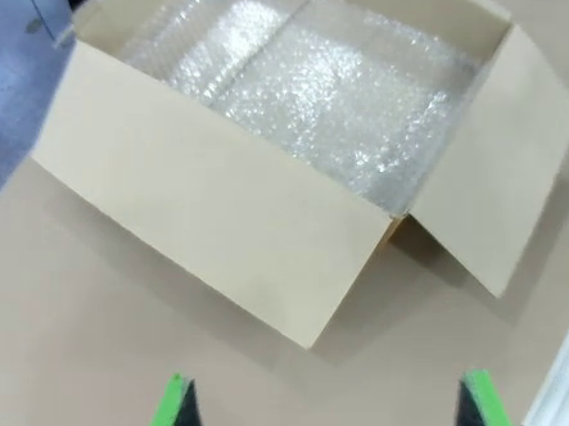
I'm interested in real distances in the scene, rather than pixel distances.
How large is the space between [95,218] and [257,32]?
0.883ft

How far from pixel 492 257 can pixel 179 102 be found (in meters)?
0.288

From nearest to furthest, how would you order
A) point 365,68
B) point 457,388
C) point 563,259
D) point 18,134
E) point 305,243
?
point 305,243 < point 457,388 < point 563,259 < point 365,68 < point 18,134

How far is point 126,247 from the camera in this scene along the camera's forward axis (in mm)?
435

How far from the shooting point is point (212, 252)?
371 mm

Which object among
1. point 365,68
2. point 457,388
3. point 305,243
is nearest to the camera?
point 305,243

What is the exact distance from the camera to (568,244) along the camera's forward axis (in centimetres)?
43.0

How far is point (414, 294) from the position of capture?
1.364 ft

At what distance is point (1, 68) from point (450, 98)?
2.000 metres

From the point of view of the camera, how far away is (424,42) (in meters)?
0.489

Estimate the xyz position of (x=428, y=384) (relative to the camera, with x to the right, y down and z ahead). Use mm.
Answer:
(130, 154, 388)

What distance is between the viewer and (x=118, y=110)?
1.278 ft

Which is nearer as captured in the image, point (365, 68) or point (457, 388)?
point (457, 388)

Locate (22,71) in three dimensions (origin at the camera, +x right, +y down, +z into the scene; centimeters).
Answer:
(-112.5, -63.0, 172.8)

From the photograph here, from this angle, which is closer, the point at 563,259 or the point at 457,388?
the point at 457,388

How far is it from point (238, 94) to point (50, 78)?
157.4cm

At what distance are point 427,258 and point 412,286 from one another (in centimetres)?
3.2

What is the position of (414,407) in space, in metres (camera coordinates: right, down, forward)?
(0.116, 0.174, 0.382)

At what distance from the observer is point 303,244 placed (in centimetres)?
35.1

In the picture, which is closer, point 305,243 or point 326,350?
point 305,243

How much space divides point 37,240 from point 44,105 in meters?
1.467

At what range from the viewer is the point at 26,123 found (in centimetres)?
162.8

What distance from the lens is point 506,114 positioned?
373 mm
